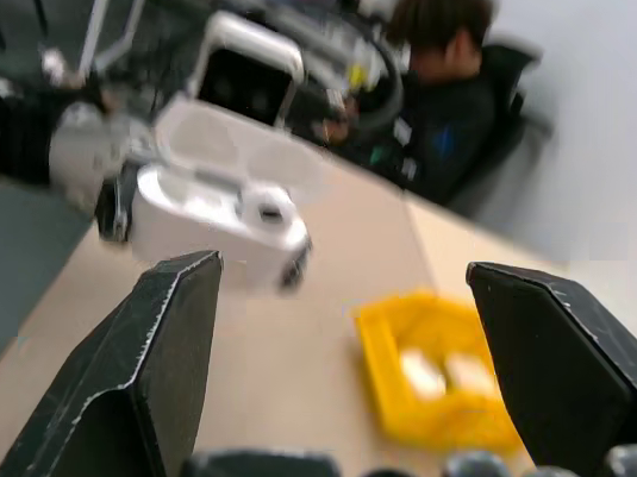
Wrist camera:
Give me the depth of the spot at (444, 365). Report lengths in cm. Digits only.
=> 44.4
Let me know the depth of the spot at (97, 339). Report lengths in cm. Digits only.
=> 6.3
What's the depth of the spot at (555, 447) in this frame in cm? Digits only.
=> 7.2
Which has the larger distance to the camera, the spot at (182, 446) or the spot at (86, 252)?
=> spot at (86, 252)
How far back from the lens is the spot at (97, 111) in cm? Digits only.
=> 28.9
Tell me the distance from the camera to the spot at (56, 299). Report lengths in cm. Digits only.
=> 32.9
